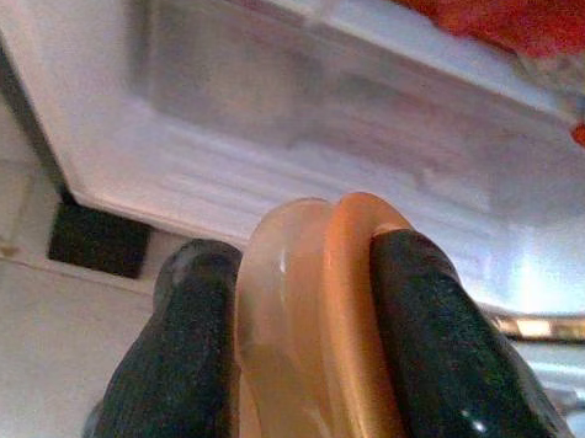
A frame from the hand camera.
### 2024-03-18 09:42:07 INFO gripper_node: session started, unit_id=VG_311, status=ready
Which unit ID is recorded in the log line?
VG_311

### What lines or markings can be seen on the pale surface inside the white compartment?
It has faint, roughly parallel ridges or lines running across it.

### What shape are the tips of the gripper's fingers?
The fingertips are rounded.

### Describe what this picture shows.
A gripper with black and orange fingers points toward a white, shelf-like compartment, with something red in the upper right corner.

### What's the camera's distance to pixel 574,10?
around 12.0 inches

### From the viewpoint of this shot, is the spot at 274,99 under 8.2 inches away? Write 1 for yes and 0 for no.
0

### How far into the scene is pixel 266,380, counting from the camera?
around 3.0 inches

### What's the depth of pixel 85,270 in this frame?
around 23.9 inches

